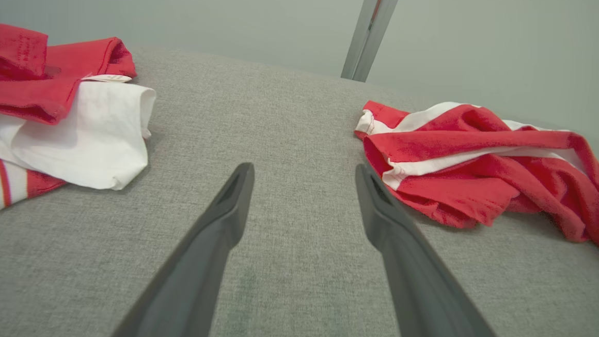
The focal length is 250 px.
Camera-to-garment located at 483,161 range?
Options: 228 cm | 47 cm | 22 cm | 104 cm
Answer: 22 cm
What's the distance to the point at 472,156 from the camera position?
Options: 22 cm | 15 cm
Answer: 22 cm
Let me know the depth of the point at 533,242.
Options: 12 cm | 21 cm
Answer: 21 cm
